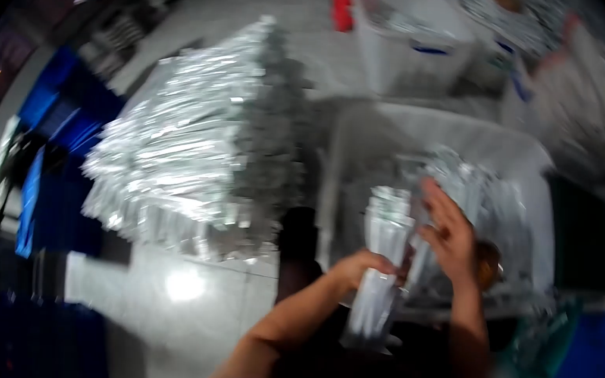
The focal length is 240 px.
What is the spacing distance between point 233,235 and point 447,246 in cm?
33.7

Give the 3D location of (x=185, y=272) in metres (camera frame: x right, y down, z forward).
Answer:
(-0.533, 0.360, 0.948)

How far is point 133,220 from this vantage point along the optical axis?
1.494 feet

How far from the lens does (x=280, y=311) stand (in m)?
0.313

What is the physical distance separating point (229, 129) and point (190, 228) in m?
0.177

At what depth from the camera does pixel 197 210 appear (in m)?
0.346

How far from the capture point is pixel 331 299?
326 millimetres

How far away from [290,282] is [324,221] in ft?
0.481

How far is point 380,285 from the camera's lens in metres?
0.301

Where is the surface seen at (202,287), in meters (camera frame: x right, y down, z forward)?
(-0.434, 0.409, 0.901)

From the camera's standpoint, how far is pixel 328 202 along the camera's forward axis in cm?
52.2

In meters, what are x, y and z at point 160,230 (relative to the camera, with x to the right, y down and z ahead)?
(-0.273, 0.072, 0.399)

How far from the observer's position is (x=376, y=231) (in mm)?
302

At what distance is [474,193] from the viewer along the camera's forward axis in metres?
0.552

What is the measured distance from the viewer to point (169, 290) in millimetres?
920
